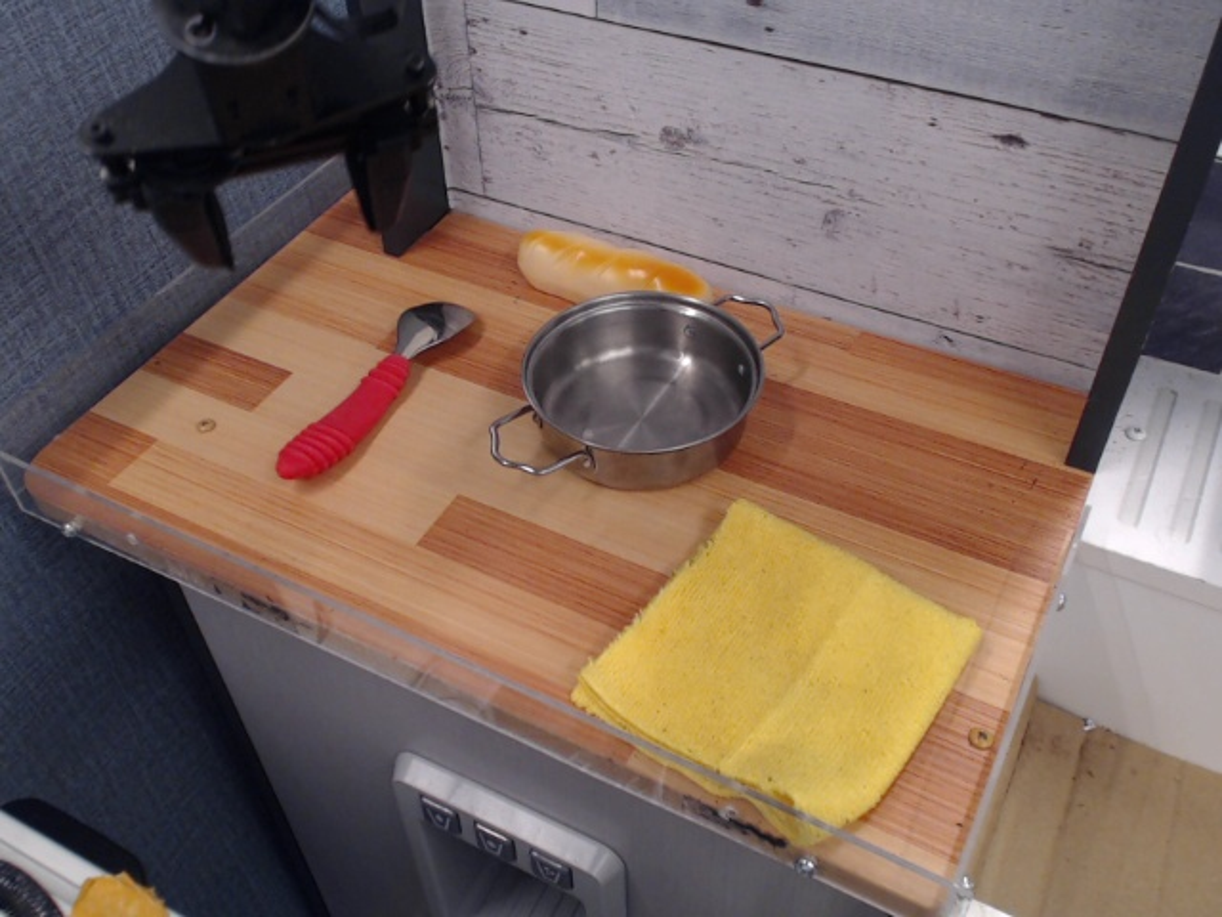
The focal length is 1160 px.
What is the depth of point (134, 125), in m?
0.33
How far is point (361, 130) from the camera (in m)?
0.36
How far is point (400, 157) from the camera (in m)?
0.36
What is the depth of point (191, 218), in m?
0.36
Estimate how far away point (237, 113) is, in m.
0.33
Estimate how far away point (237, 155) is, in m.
0.35
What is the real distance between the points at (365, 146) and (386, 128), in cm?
0.8
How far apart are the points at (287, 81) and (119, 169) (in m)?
0.06
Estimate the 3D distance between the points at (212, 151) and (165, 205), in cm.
2.2
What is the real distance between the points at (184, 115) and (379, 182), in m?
0.06
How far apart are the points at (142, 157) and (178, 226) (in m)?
0.03
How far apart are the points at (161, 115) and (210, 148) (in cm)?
2.1
